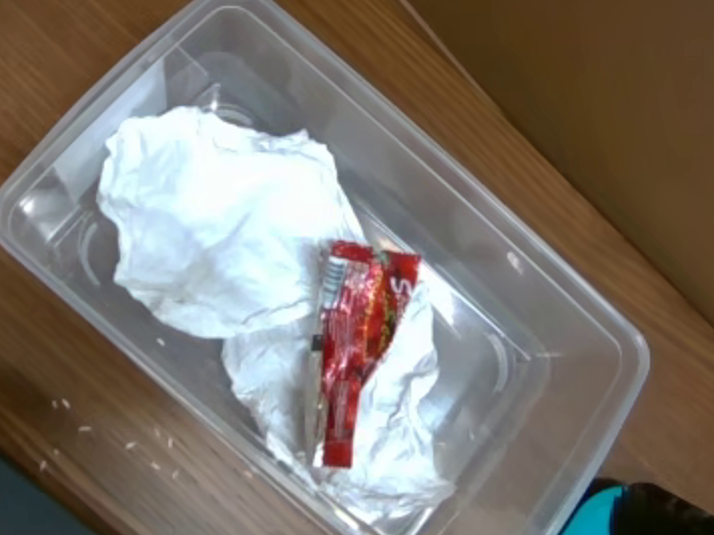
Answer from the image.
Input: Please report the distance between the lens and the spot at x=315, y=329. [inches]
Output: Roughly 15.6 in.
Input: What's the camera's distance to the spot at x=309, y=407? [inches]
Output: Maybe 15.0 in.
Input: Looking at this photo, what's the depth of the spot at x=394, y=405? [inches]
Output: I'd estimate 16.0 in.
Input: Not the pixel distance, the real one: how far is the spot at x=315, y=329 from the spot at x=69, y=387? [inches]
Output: Approximately 6.0 in.
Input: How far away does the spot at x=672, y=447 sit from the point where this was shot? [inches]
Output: The camera is 19.5 in from the spot at x=672, y=447.
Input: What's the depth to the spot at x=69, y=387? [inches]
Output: The depth is 14.8 in.
